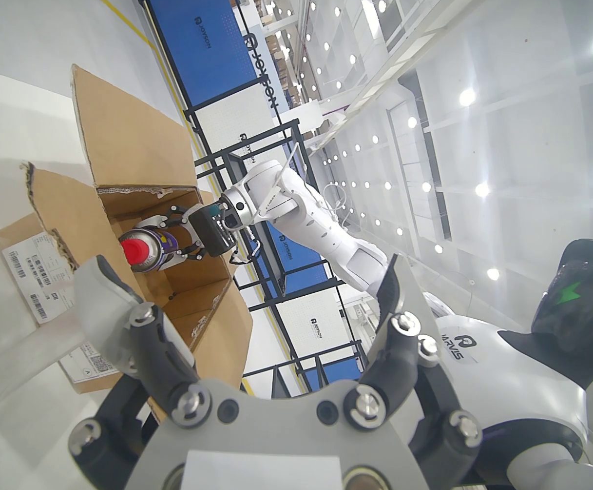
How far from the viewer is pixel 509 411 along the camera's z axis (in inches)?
13.10

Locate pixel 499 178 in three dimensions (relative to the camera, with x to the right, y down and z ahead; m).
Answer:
(3.446, -1.121, 4.021)

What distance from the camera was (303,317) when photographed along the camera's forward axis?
3.72 meters

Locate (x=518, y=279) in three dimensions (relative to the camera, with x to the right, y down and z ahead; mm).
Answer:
(3974, 611, 4204)

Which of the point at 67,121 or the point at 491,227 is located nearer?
the point at 67,121

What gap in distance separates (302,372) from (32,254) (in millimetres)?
4104

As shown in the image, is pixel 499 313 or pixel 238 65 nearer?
pixel 238 65

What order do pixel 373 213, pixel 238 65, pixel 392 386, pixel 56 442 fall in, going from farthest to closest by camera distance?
pixel 373 213 > pixel 238 65 > pixel 56 442 > pixel 392 386

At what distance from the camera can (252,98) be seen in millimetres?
2876

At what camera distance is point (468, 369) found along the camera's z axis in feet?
1.29

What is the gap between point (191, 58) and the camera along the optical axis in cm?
269.6

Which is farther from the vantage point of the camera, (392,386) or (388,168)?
(388,168)

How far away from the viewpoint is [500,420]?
13.02 inches

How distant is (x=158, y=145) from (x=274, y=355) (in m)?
3.48

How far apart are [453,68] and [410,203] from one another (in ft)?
8.73

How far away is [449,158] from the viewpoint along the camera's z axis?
15.038 feet

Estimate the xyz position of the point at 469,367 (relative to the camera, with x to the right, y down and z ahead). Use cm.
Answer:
(29.1, 20.6, 39.3)

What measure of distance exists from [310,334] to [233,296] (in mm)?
3566

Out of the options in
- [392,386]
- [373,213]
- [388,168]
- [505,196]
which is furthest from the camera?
[373,213]

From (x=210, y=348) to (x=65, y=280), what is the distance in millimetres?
205

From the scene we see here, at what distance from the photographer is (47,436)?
21.2 centimetres

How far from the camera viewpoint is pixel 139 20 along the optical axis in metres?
2.32

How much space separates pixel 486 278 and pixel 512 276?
0.47 metres
